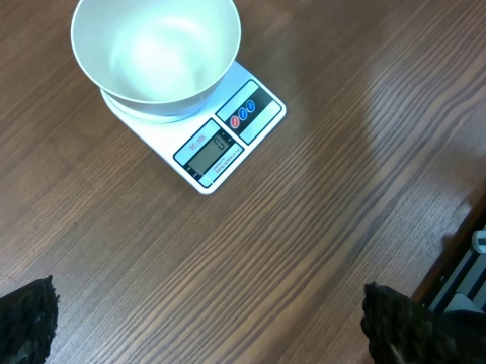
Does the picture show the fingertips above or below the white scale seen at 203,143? Below.
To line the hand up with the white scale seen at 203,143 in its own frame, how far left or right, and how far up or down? Left: 0.016 m and down: 0.054 m.
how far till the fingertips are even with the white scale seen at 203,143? ~0.293 m.
